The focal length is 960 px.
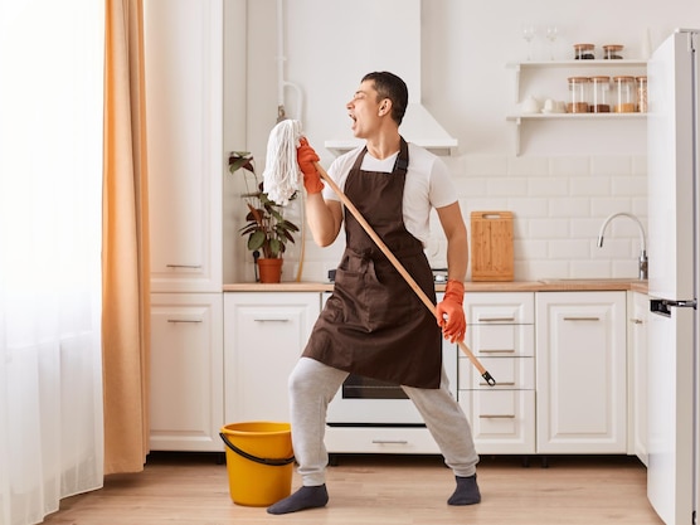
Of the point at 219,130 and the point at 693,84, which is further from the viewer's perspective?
the point at 219,130

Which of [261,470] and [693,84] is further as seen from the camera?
[261,470]

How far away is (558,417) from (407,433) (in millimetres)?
656

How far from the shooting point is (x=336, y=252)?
15.8 feet

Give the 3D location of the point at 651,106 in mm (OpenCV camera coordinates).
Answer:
(1033, -535, 3266)

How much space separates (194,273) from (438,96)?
5.04ft

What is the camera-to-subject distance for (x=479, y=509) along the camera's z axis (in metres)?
3.47

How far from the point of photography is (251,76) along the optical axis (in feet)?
15.8

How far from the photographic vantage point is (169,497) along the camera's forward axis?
3684mm

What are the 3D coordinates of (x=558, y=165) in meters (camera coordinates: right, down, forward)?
(1.03, -0.48, 4.74)

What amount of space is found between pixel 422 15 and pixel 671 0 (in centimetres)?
124

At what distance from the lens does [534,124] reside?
4.75m

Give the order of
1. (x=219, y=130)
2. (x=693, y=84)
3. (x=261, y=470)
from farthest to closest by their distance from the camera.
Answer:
(x=219, y=130), (x=261, y=470), (x=693, y=84)

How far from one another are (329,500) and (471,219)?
172cm

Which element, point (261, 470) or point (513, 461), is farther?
point (513, 461)

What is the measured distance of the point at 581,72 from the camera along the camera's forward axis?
4.75 metres

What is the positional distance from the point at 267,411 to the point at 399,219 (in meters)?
1.24

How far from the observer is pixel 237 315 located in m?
4.21

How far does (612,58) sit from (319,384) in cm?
236

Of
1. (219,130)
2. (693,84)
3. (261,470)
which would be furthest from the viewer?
(219,130)

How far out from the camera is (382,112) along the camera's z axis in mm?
3391

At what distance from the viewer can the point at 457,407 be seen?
11.4 feet

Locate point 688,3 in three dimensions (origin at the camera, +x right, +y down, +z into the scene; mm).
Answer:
(1679, -1288, 4734)
